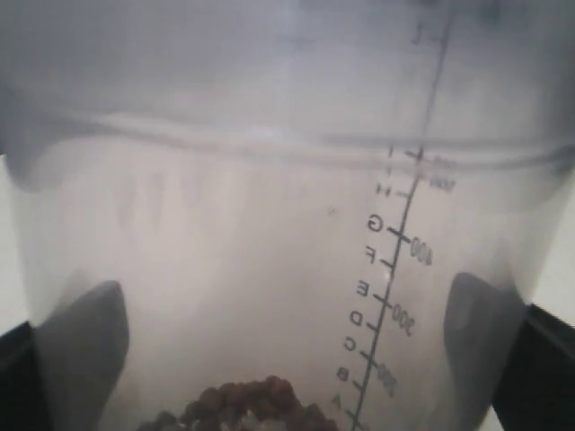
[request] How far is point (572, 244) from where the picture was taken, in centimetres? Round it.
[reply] 30 centimetres.
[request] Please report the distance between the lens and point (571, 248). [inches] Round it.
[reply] 12 inches.
